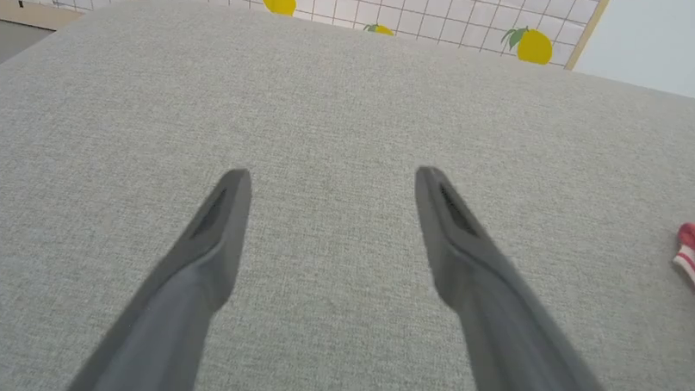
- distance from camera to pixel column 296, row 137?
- roughly 10.8 in
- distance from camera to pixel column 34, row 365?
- roughly 6.3 in
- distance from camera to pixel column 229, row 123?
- roughly 10.8 in
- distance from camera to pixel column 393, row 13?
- roughly 36.0 in
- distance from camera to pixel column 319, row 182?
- roughly 9.8 in
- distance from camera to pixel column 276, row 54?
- roughly 14.0 in
